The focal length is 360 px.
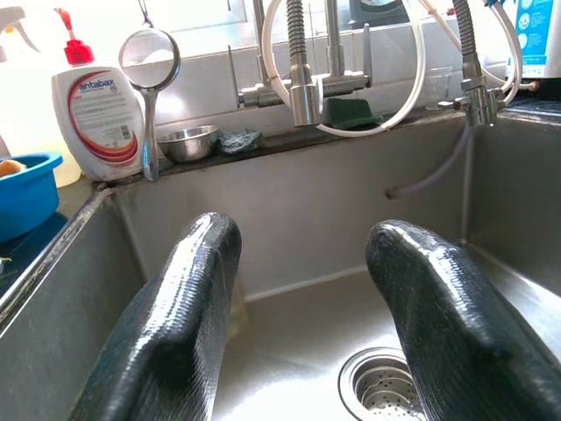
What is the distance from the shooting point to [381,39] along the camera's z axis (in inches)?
21.08

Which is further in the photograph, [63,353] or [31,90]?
[31,90]

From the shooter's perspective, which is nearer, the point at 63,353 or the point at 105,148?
the point at 63,353

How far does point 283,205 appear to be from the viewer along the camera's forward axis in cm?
53.1

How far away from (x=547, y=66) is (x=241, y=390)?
0.589 meters

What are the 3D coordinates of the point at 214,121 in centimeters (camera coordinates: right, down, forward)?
(-10.0, -12.7, 51.4)

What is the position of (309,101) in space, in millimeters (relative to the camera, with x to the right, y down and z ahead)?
(22, -89, 293)

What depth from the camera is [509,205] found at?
50.6cm

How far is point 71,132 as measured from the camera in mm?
427

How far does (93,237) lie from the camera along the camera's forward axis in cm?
36.5

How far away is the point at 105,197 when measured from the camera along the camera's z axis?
1.410 feet

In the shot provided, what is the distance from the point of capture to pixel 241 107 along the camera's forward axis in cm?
50.5

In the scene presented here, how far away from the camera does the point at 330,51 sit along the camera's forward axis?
480 mm

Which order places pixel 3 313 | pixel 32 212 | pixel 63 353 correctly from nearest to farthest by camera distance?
pixel 3 313
pixel 63 353
pixel 32 212

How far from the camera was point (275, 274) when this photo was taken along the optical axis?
0.573m

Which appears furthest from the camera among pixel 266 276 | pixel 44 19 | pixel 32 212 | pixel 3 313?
pixel 266 276

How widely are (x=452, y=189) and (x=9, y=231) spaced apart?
0.592m

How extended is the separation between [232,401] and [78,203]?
11.46 inches

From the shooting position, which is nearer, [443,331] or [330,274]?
[443,331]

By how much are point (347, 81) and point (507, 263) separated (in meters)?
0.365

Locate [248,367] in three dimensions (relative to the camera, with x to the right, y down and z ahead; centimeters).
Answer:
(-4.6, 20.9, 46.2)

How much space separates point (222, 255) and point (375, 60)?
545mm

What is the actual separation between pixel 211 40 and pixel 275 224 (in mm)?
305
